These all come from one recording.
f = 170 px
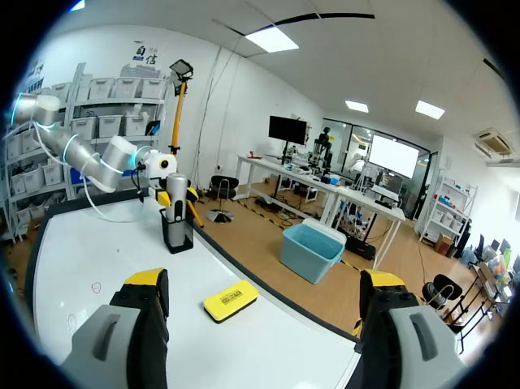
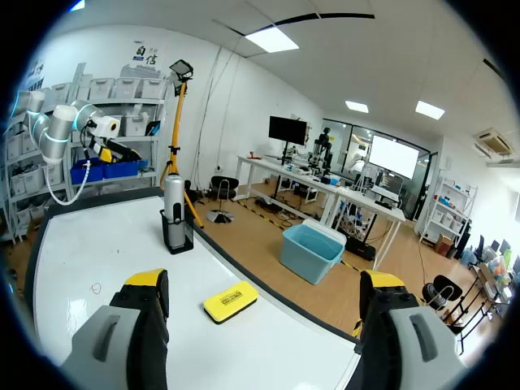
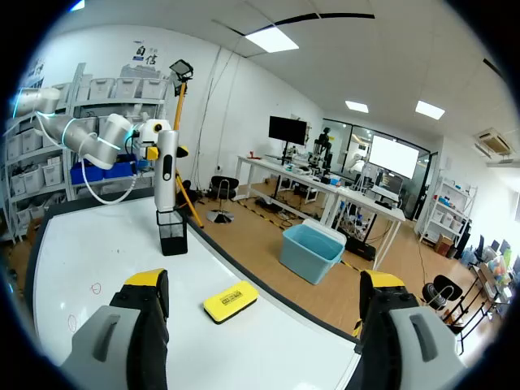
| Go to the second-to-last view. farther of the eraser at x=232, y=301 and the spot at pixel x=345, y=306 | spot at pixel x=345, y=306 |
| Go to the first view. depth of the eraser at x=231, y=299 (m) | 0.28 |
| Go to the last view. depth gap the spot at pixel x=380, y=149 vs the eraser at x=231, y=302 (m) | 1.35 |
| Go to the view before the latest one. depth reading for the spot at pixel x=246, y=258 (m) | 1.55 |
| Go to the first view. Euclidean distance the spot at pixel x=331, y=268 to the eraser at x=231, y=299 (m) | 1.62 |
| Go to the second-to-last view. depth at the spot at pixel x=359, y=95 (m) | 3.03 |
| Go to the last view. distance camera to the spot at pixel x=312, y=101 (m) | 4.56 |
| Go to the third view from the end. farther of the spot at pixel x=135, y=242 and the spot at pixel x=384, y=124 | spot at pixel x=384, y=124 |
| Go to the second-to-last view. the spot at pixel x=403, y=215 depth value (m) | 1.34 |
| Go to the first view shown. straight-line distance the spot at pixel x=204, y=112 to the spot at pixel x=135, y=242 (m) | 2.61 |
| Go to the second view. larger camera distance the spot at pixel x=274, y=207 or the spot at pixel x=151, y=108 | spot at pixel x=274, y=207 |
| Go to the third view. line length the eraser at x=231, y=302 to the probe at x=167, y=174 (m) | 0.29 |
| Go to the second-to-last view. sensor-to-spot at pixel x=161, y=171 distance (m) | 2.24 |
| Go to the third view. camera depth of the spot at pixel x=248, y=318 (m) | 0.27 |
